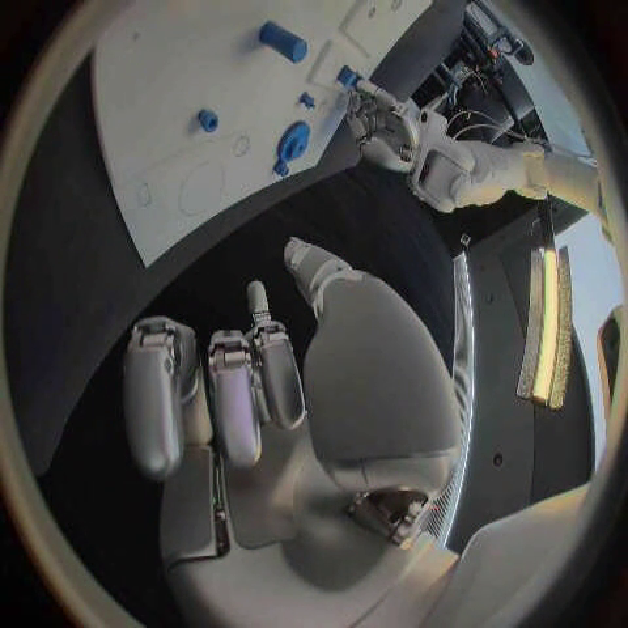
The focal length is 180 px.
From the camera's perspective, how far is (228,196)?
0.707 ft

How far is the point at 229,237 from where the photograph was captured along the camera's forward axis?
1.029 feet

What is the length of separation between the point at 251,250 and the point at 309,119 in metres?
0.23

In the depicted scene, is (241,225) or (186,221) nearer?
(186,221)

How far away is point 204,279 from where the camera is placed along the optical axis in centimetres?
28.2

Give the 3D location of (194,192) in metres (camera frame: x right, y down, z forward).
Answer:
(-0.130, -0.109, 0.156)

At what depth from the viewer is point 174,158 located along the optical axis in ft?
0.34

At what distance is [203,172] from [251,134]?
67 mm

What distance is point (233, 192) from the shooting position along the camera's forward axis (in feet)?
0.71

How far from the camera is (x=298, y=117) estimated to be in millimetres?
189

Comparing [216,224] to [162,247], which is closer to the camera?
[162,247]

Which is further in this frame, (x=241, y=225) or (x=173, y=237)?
(x=241, y=225)

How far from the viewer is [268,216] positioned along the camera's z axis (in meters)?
0.38

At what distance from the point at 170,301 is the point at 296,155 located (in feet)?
0.93

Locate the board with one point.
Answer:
(170, 79)

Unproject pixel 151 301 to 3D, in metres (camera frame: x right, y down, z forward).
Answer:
(-0.255, -0.015, 0.215)

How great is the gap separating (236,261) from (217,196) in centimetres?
13.6

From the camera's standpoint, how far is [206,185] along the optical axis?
0.16 meters
